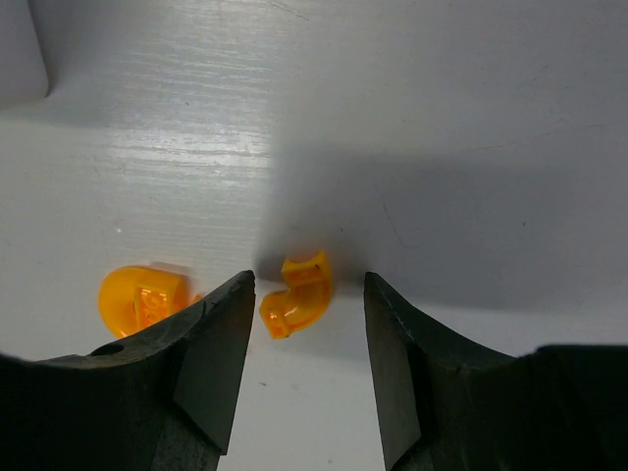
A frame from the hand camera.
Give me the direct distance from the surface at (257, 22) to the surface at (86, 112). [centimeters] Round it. Looks like 7 cm.
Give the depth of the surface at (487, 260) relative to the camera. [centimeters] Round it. Roughly 14 cm.
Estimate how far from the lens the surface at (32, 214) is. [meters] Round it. I'd say 0.15 m.
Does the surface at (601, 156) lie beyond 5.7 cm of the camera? yes
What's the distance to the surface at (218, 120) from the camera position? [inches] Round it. It's about 5 in away.
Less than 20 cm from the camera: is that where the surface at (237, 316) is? yes
